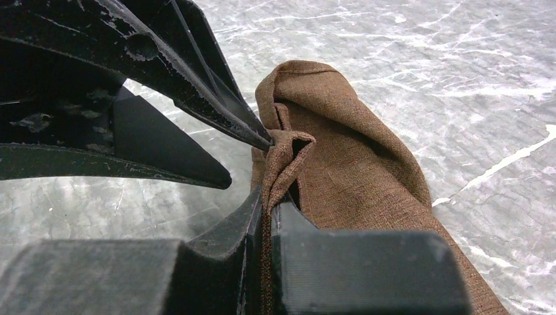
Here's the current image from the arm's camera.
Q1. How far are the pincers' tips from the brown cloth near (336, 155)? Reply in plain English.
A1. 5.2cm from the fingertips.

